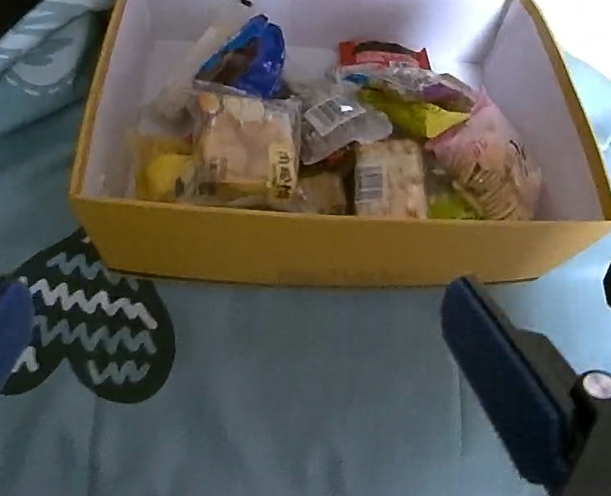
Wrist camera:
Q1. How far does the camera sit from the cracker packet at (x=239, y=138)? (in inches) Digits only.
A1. 10.3

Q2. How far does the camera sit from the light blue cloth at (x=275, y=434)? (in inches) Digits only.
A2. 12.3

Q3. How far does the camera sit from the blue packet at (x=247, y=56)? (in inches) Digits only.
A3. 11.5

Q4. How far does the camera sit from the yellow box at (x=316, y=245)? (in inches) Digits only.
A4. 10.7

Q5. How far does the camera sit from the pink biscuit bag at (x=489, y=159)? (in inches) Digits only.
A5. 12.6

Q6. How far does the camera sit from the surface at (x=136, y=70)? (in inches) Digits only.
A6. 13.8

